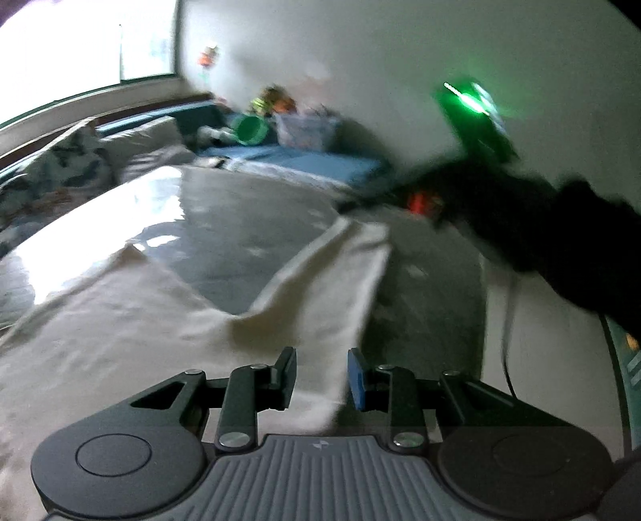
Verify: point [448, 235] has smaller depth from the camera than point [190, 45]. True or false?

true

Where along the depth axis is point [521, 108], counting from the camera? Give it in mm. Digits only.

1298

How much farther from the camera is point [520, 130] than point [441, 265]? Give it in mm. Digits only.

1040

Tell me the distance between point [561, 375] and point [441, 265]. Give it in mm. Digits only.

1285

From where this photo was taken, how far away is point [373, 348]? Give it in mm. Digits only.

234

What's the spatial distance between point [448, 235] and point [190, 45]? Give it in mm. Digits only.

3157

What is the distance between the camera and point [561, 375]? Give it in mm. Digits only.

1028

